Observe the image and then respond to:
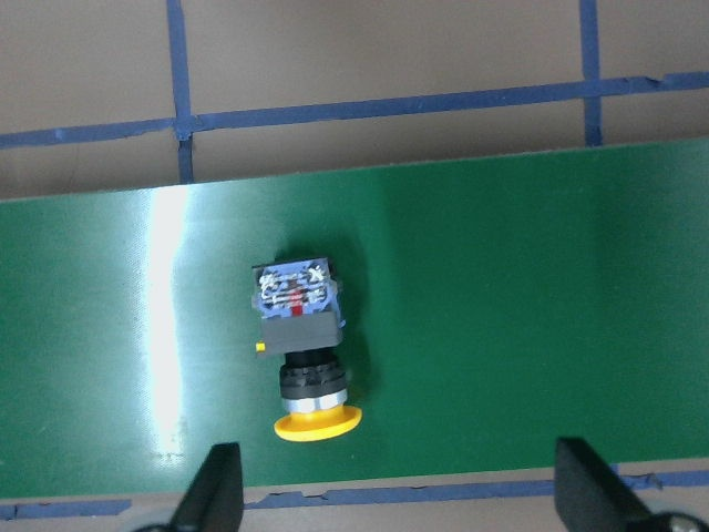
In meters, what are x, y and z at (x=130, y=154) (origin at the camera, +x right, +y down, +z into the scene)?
(-0.138, -0.068, 0.314)

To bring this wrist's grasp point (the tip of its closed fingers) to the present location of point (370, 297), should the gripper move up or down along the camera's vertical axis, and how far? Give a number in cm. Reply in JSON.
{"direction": "up", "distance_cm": 4.3}

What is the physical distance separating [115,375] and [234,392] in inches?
2.33

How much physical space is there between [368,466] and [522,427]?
76mm

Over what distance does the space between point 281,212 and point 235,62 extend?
11.9 cm

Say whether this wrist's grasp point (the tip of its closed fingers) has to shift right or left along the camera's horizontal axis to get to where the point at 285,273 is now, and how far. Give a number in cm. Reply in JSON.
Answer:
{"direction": "left", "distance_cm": 4.3}

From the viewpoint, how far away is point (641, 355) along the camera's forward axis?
0.791ft

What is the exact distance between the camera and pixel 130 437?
254 mm

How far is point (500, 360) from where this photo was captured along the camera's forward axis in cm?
24.5

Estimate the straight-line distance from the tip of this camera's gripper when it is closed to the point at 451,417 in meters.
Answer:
0.09

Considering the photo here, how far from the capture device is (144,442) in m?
0.25

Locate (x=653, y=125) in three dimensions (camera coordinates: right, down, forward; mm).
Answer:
(173, -82, 300)

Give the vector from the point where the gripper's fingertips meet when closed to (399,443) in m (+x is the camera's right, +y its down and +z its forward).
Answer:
(0.009, 0.028, 0.087)

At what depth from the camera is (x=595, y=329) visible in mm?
242

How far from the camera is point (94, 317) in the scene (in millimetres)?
251

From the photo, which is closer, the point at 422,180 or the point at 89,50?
the point at 422,180

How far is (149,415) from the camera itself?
253 millimetres

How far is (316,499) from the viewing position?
0.33 meters

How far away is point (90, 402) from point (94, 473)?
0.117ft

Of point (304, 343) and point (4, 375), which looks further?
point (4, 375)

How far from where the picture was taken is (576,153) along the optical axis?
0.24m

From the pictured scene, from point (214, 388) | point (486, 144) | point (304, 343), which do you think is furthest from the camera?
point (486, 144)

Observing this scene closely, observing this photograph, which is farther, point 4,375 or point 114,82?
point 114,82

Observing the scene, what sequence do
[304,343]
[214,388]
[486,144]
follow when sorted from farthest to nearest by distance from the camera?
[486,144]
[214,388]
[304,343]

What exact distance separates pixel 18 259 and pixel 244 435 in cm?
13.8

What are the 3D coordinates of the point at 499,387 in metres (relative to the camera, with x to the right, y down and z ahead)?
(0.068, 0.058, 0.245)

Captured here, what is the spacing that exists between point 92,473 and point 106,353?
0.06m
